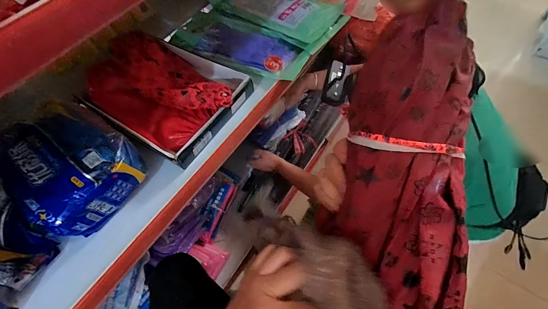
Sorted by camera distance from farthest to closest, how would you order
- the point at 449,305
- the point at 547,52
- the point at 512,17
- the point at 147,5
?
the point at 512,17
the point at 547,52
the point at 147,5
the point at 449,305

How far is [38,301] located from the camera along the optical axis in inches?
16.71

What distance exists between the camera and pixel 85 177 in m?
0.418

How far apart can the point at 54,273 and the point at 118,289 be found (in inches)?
10.79

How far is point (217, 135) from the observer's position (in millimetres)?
575

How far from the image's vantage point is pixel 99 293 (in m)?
0.428

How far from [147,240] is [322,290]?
36.6 centimetres

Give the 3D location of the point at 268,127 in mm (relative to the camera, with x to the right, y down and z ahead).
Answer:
(-20, -97, 950)

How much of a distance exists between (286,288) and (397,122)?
0.177 m

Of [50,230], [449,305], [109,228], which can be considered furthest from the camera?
[109,228]

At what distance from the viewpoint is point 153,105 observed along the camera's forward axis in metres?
0.589

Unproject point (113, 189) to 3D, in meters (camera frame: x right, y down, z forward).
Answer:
(-0.270, 0.059, 0.447)

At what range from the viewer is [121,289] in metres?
0.674

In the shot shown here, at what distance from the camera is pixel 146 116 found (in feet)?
1.940

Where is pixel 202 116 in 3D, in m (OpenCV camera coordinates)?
(-0.153, -0.081, 0.569)

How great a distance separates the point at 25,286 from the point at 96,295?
0.367 feet

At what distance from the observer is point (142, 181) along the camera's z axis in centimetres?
51.7

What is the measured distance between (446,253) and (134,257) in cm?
46.2

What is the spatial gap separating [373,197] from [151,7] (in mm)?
812

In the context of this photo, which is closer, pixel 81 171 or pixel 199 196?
pixel 81 171

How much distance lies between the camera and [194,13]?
82.4 cm

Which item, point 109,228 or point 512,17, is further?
point 512,17

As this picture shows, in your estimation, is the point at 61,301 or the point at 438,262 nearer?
the point at 438,262
